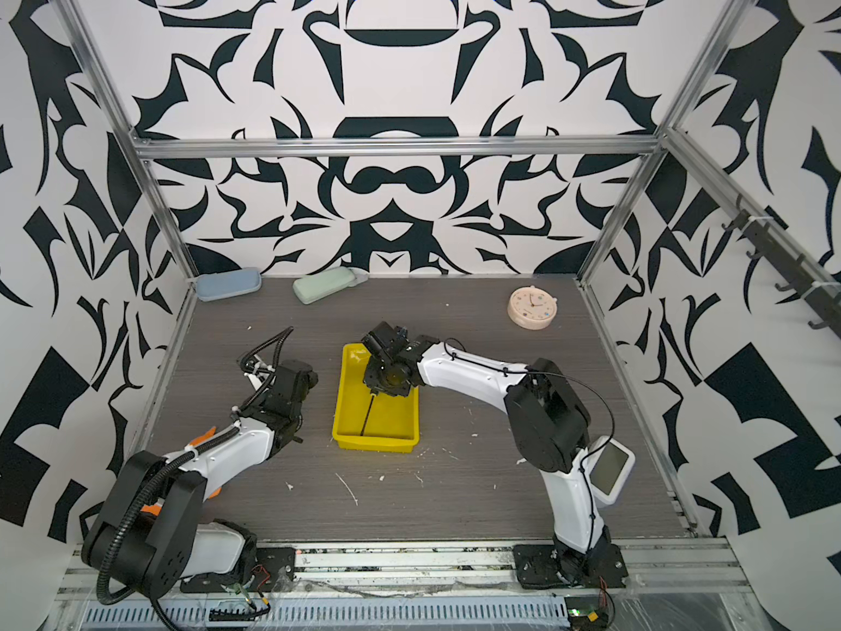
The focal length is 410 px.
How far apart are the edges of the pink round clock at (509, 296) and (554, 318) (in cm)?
13.0
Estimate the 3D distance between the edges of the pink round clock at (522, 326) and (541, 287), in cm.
14.0
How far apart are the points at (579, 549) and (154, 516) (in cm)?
60.1
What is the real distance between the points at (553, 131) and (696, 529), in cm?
90.2
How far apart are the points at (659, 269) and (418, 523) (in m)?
0.79
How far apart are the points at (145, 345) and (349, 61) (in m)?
0.81
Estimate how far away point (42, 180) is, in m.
0.71
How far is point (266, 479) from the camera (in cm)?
86.0
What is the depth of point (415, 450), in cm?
90.4
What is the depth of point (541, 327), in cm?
111.8
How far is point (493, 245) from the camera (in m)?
1.20
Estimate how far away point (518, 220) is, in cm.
114.3
